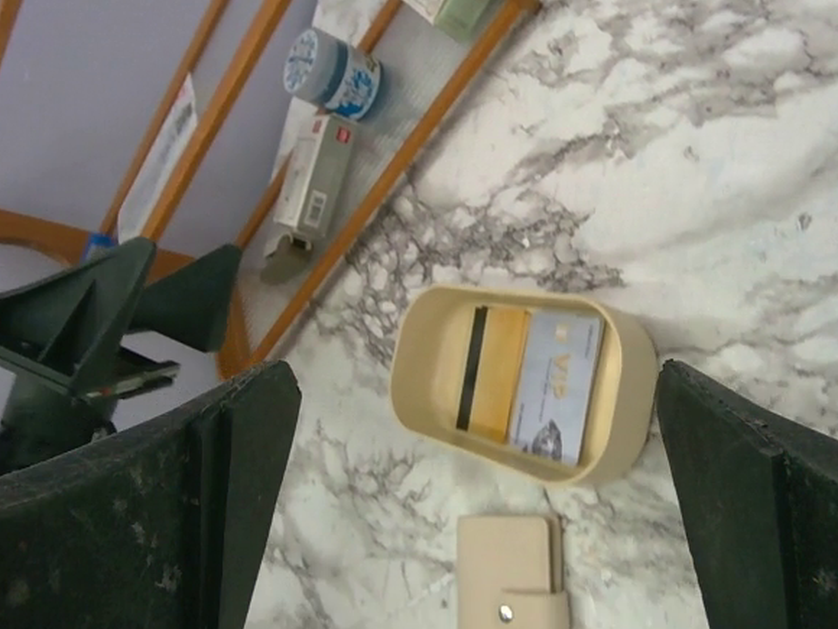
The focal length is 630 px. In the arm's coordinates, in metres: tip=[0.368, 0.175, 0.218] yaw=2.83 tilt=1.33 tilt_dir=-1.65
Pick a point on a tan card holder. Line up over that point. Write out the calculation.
Tan card holder: pixel (507, 571)
Going straight down, the gripper lands at: (795, 446)
Offset right in the picture ≈ -0.169 m
Offset up in the picture ≈ -0.058 m
Picture right, in the arm's axes = (cos(yaw), sin(yaw)) = (cos(2.83), sin(2.83)) = (-0.952, 0.307)
Picture up, in the arm's axes = (-sin(yaw), cos(yaw)) = (-0.307, -0.952)
Move = offset right × picture right + offset up × picture up = -0.169 × (-0.952, 0.307) + (-0.058) × (-0.307, -0.952) = (0.179, 0.003) m
New position = tip + move = (0.368, 0.175) + (0.179, 0.003) = (0.547, 0.178) m
Distance to move = √(0.179² + 0.003²) = 0.179 m
Lined up to begin with (within 0.02 m)? 0.179 ≥ 0.02, so no
